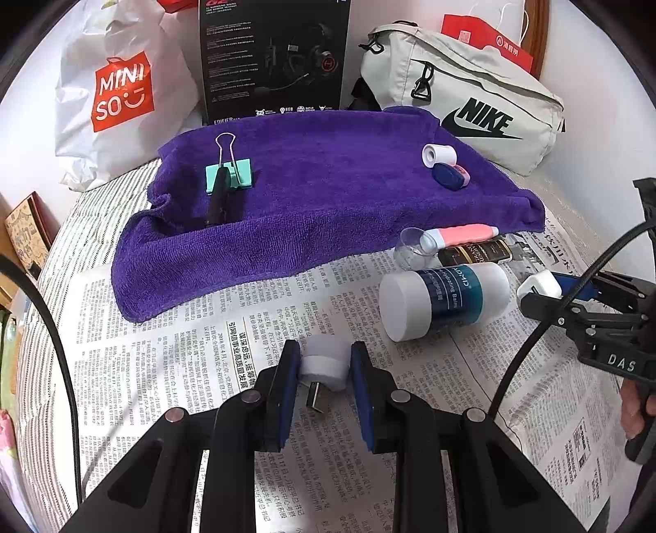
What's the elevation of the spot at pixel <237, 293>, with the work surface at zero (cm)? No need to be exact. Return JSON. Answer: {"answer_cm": 0}
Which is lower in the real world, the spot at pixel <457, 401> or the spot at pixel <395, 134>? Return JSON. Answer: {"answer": "spot at pixel <457, 401>"}
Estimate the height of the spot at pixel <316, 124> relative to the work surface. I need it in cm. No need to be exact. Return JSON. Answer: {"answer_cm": 3}
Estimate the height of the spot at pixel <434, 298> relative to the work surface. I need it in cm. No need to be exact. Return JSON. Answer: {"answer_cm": 3}
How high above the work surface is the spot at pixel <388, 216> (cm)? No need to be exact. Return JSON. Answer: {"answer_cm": 3}
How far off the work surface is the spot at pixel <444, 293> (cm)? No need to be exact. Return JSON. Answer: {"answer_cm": 3}
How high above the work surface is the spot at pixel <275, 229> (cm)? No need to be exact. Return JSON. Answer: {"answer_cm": 3}
